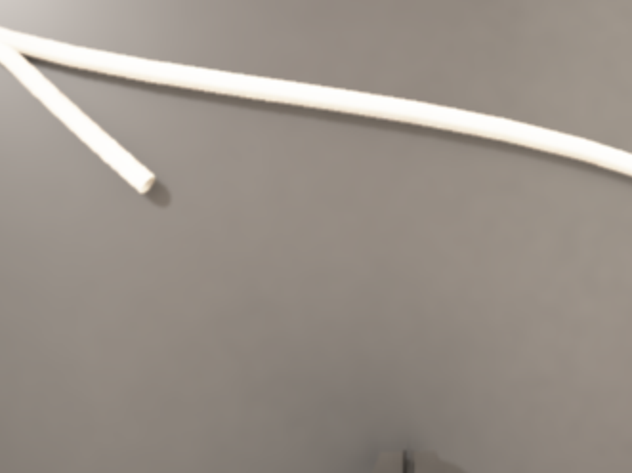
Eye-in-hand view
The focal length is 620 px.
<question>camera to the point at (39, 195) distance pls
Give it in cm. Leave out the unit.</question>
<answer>12.6</answer>
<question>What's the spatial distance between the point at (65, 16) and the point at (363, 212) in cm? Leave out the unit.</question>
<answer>8.2</answer>
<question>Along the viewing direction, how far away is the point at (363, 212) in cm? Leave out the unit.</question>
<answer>12.4</answer>
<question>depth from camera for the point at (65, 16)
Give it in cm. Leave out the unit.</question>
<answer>13.1</answer>
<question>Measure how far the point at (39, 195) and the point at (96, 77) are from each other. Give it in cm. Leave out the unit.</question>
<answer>2.8</answer>
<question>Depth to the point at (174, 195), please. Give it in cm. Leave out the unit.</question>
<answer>12.5</answer>
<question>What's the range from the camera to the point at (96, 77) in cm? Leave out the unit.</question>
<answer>12.9</answer>
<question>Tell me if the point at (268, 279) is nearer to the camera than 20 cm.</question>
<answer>yep</answer>
